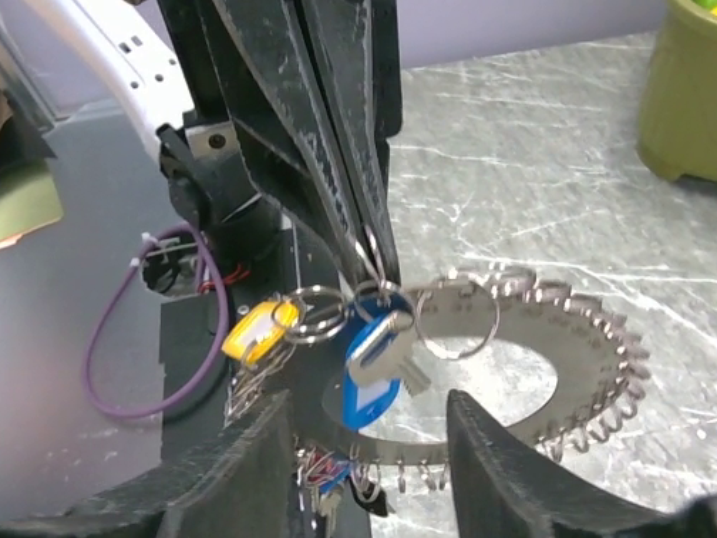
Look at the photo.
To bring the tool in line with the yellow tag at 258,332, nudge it left.
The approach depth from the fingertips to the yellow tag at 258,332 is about 25 mm.
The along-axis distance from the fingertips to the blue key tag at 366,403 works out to 13 mm.
